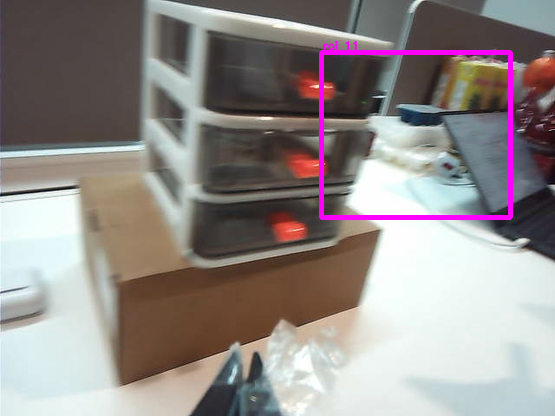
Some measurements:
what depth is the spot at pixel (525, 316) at 43.6 centimeters.
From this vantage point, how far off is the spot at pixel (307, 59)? 25.0 centimeters.
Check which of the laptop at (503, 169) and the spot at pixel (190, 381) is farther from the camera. The laptop at (503, 169).
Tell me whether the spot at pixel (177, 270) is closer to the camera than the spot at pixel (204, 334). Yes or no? Yes.
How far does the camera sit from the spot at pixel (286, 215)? 29.5 centimeters.
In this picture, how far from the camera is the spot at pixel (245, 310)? 32.0 centimeters.
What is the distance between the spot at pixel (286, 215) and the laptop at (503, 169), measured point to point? 58.6 centimeters.
